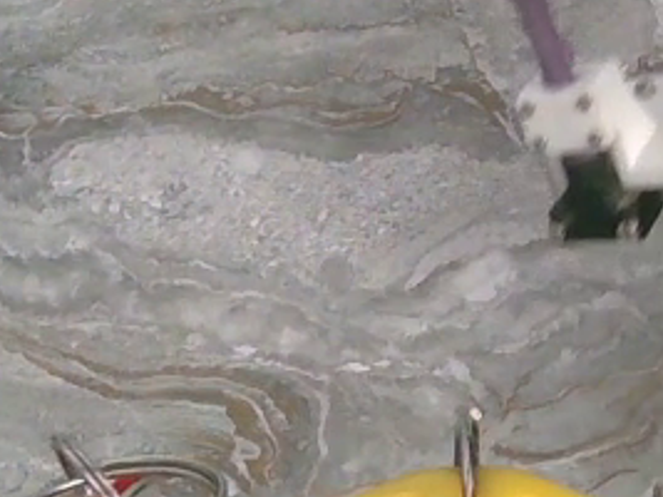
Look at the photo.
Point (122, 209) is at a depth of 33 centimetres.
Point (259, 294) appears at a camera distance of 32 centimetres.
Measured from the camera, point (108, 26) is 38 centimetres away.
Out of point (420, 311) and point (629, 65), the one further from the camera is point (629, 65).
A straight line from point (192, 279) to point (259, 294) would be 2 centimetres long.
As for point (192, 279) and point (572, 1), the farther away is point (572, 1).
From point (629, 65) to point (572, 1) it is 4 centimetres.
